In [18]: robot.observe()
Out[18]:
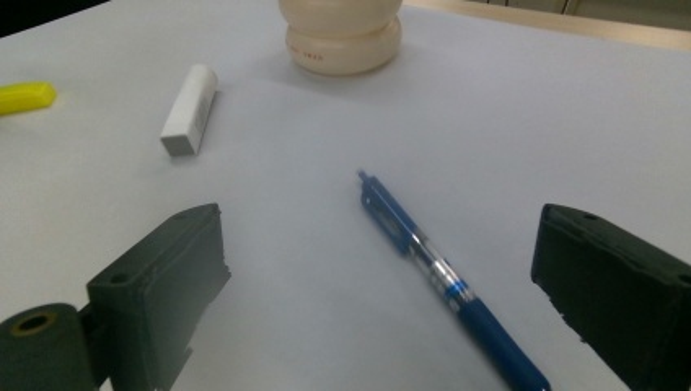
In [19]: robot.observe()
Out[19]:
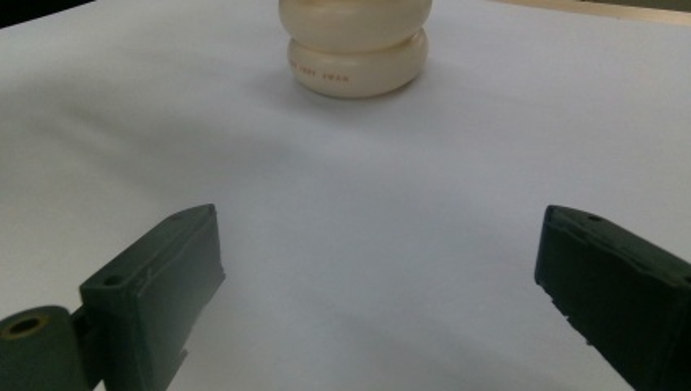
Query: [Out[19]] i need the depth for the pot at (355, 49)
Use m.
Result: 0.217
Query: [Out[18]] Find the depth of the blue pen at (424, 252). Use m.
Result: 0.167
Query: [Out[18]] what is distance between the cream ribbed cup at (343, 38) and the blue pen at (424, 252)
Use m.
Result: 0.187
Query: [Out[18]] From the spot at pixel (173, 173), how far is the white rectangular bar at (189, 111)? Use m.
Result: 0.046
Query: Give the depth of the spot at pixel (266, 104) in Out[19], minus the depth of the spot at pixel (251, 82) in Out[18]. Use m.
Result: -0.054
